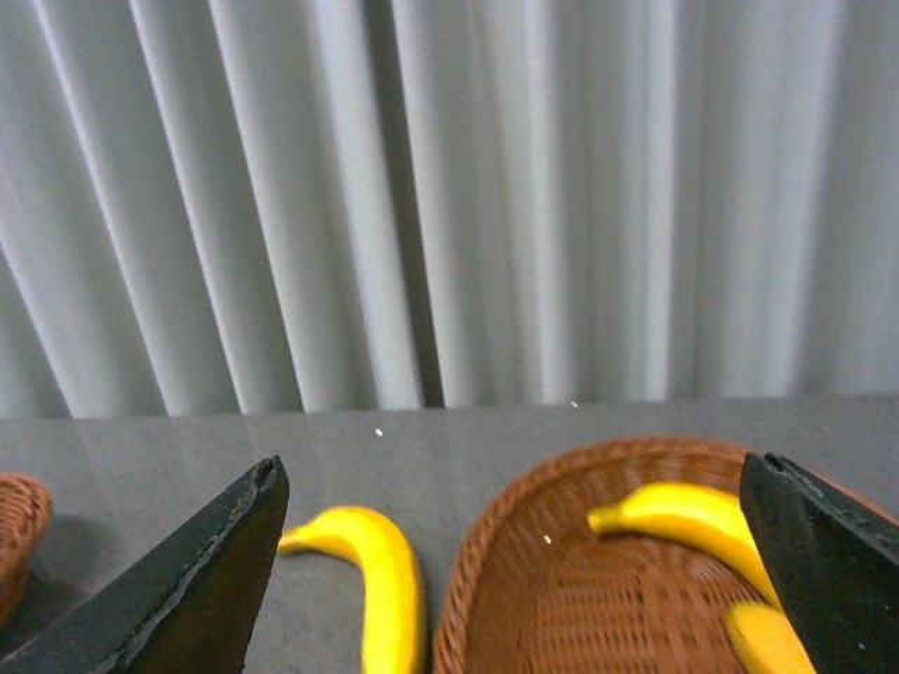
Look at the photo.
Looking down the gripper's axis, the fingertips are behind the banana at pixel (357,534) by 20.4 cm.
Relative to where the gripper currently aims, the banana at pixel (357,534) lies 7.6 cm left and 25.1 cm down.
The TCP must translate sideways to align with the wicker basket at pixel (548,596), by 5.4 cm right.
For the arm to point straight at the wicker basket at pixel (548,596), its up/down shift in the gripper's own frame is 25.2 cm down.
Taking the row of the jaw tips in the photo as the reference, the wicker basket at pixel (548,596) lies below it.
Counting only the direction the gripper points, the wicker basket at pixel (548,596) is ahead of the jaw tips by 15.4 cm.
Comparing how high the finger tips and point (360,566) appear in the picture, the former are higher.
